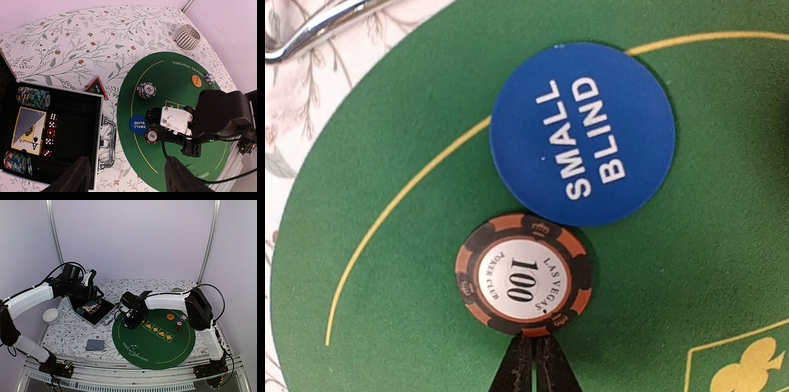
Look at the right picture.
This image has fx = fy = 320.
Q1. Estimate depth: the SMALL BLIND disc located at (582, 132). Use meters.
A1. The depth is 0.080 meters.

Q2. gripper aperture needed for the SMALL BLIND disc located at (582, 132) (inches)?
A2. About 2.0 inches across.

